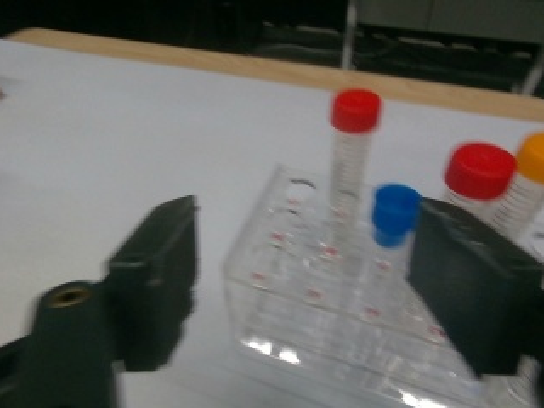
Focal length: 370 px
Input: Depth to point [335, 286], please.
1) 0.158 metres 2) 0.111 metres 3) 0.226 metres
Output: 1
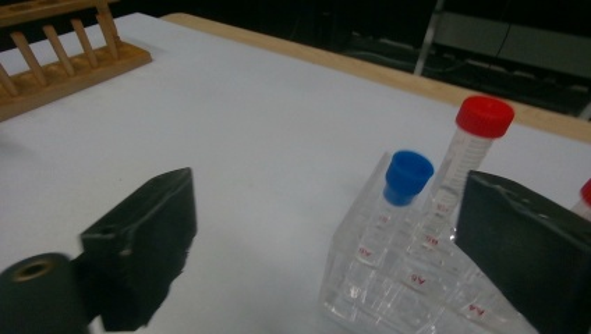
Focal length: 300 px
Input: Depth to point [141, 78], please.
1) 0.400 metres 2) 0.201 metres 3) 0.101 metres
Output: 1
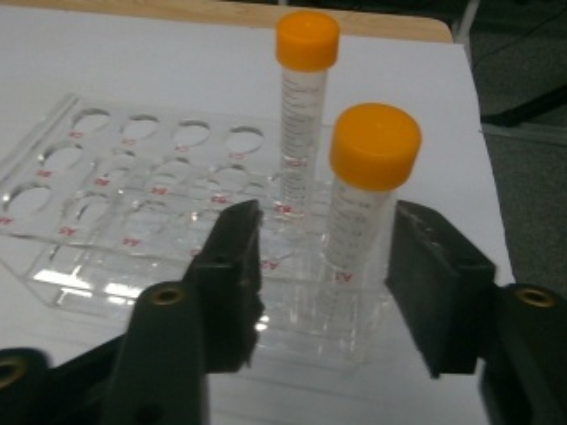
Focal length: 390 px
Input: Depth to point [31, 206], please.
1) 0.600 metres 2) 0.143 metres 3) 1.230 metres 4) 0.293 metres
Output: 2
